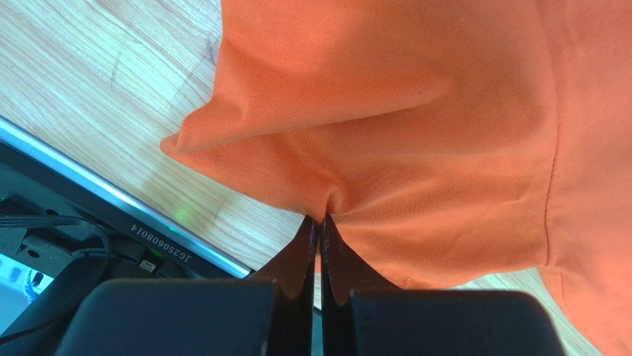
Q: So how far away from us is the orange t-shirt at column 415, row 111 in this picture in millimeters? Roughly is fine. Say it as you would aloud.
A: One hundred twenty-two millimetres
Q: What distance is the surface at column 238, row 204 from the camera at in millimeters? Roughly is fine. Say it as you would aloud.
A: One hundred fifty-seven millimetres
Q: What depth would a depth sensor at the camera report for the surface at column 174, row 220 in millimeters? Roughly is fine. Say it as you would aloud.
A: One hundred sixty-seven millimetres
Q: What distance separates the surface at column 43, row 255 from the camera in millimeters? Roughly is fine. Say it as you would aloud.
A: One hundred seventy-seven millimetres
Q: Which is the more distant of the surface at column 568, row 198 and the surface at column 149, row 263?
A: The surface at column 149, row 263
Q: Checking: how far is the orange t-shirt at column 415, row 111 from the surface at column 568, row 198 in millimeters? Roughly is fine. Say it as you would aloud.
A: Eighty-one millimetres
